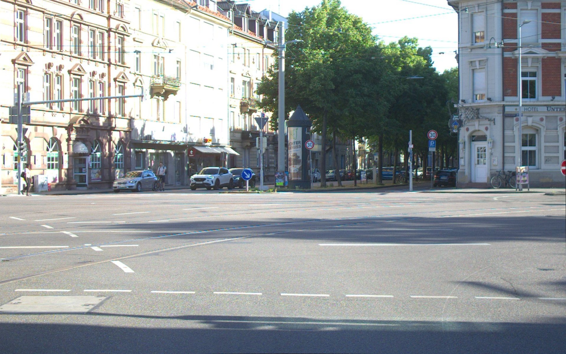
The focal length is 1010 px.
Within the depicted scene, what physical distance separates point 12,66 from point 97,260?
4780 cm

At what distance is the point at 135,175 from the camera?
6664cm

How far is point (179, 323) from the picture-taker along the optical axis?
903cm

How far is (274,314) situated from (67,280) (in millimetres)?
3285

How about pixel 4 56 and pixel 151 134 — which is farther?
pixel 151 134

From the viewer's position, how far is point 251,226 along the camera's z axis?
21307 mm

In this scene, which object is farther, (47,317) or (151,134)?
(151,134)

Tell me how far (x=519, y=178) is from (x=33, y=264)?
46.8 metres

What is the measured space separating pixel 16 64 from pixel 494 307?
2106 inches

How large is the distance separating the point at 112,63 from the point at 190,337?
6598cm

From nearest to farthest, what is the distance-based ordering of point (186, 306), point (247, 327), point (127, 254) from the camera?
point (247, 327), point (186, 306), point (127, 254)

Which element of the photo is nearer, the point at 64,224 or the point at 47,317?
the point at 47,317

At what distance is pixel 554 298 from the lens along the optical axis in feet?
36.5

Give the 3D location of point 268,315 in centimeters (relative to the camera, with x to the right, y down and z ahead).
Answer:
(-12, 134, 958)

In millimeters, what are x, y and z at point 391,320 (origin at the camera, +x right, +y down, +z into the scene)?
(1024, 1358, 9412)

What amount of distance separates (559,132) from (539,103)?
6.62ft

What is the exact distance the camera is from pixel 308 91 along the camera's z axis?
225 ft

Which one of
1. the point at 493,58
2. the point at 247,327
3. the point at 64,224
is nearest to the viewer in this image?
the point at 247,327

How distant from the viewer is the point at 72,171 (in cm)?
6716

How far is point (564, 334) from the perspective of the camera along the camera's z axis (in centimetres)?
880

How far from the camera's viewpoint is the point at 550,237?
18797 millimetres

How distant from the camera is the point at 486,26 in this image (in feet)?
193

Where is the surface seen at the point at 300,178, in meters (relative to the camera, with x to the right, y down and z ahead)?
(1.24, 0.29, 65.31)
